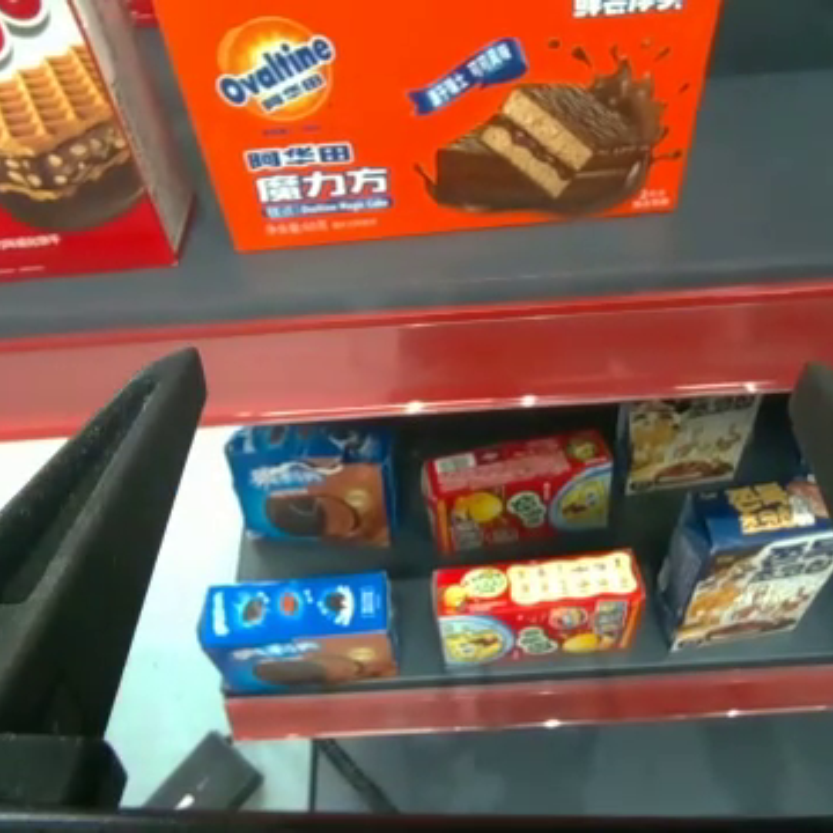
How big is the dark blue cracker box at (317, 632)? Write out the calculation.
Actual span ≈ 12.8 cm
Edges: (202, 642), (391, 626)
Span in the image = √((391 − 202)² + (642 − 626)²) = 190 px
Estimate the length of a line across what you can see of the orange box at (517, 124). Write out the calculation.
Actual span ≈ 16.4 cm
Edges: (195, 124), (693, 124)
Span in the image = 693 − 195 = 498 px
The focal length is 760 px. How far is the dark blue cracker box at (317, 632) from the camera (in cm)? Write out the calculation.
Distance = focal length × actual span / span in the image = 760 × 12.8 / 190 = 51.2 cm
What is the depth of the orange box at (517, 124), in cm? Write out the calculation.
Distance = focal length × actual span / span in the image = 760 × 16.4 / 498 = 25.0 cm
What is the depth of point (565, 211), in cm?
27.8
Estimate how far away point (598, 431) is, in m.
0.590
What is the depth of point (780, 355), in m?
0.270
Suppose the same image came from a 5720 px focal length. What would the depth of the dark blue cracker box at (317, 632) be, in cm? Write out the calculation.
Distance = focal length × actual span / span in the image = 5720 × 12.8 / 190 = 385.3 cm
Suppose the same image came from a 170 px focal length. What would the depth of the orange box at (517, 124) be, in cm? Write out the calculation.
Distance = focal length × actual span / span in the image = 170 × 16.4 / 498 = 5.6 cm
